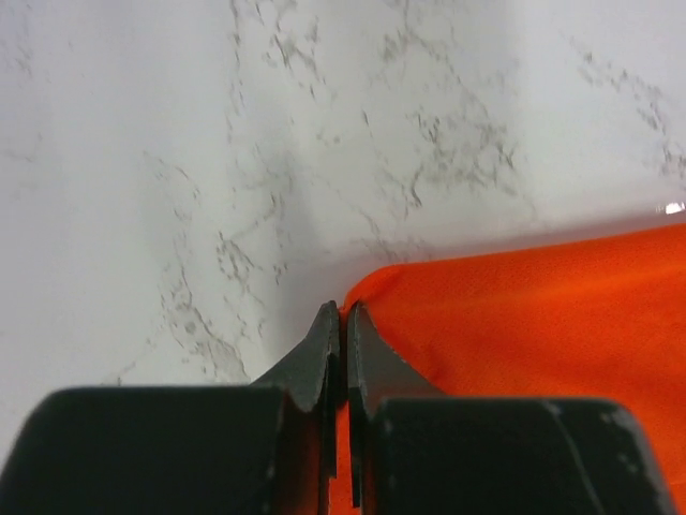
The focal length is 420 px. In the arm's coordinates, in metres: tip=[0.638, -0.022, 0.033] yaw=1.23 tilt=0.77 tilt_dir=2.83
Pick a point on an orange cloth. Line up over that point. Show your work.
Orange cloth: at (584, 317)
Going straight down, the gripper lands at: (345, 303)
Error right in the image ≈ 0.088 m
Error up in the image ≈ -0.004 m
Image right, in the arm's axes = (cos(yaw), sin(yaw)) = (cos(1.23), sin(1.23)) = (0.334, 0.942)
Image up, in the arm's axes = (-sin(yaw), cos(yaw)) = (-0.942, 0.334)
Move = error right * image right + error up * image up = 0.088 * (0.334, 0.942) + (-0.004) * (-0.942, 0.334) = (0.033, 0.082) m
Target = tip + move = (0.638, -0.022) + (0.033, 0.082) = (0.671, 0.060) m
Length of the move = sqrt(0.033^2 + 0.082^2) = 0.088 m
Lined up before moving (within 0.02 m)? 0.088 >= 0.02, so no
